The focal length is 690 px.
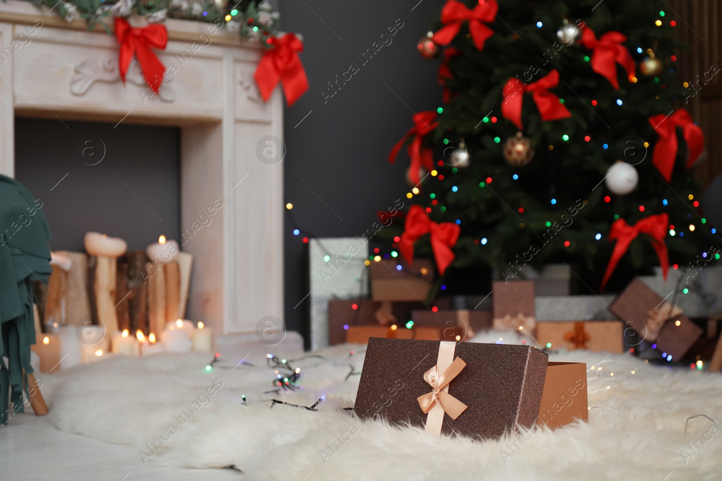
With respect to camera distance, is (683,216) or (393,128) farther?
(393,128)

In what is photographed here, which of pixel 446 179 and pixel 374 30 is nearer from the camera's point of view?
pixel 446 179

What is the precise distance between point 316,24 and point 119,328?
5.50 feet

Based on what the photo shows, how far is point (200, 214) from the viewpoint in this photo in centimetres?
299

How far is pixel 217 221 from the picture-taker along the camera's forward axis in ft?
9.48

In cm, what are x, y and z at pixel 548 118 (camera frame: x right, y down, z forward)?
(68, -45, 253)

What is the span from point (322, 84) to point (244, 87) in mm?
571

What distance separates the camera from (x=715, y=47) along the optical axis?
11.0 ft

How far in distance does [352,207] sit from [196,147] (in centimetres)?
82

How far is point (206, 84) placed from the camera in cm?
281

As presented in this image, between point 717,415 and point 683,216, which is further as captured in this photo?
point 683,216

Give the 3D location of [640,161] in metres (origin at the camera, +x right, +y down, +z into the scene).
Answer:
(1.06, -0.30, 2.63)

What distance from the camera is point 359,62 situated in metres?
3.45

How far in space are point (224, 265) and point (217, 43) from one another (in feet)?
2.98

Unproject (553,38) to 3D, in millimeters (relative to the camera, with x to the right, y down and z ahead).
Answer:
(725, -763, 2604)

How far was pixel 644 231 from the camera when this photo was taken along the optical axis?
2451 millimetres

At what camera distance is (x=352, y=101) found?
3.43m

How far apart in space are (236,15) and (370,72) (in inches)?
34.4

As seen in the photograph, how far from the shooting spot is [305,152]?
3.30 meters

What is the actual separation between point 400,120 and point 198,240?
1224mm

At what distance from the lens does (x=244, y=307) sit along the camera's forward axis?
2863 mm

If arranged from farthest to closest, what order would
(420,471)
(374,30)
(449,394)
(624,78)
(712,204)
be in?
1. (374,30)
2. (624,78)
3. (712,204)
4. (449,394)
5. (420,471)

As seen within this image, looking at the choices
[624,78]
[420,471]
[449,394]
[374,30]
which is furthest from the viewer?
[374,30]
